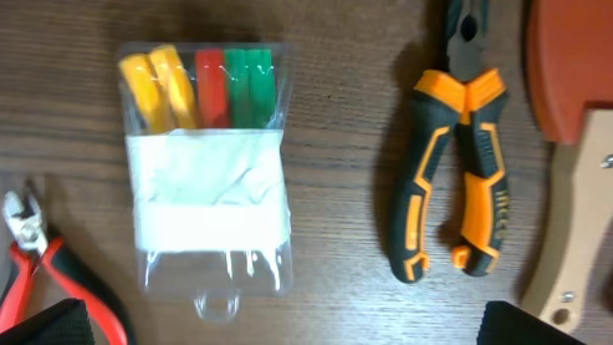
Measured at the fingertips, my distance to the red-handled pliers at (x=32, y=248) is 15.0 centimetres.
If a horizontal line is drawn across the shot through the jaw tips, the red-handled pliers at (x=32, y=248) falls above it.
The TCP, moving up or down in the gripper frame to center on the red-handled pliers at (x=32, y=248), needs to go 4.0 centimetres down.
